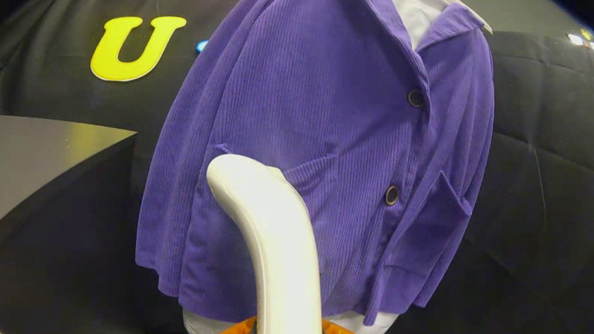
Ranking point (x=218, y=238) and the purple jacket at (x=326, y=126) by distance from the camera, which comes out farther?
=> The purple jacket at (x=326, y=126).
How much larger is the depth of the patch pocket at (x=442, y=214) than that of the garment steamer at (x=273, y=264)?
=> About 14.8 centimetres.
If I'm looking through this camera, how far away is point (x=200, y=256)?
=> About 20.7 centimetres.
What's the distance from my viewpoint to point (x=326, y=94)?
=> About 24.5 centimetres.
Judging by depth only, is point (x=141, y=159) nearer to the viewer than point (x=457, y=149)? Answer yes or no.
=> No.
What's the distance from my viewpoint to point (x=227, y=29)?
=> About 22.7 centimetres.
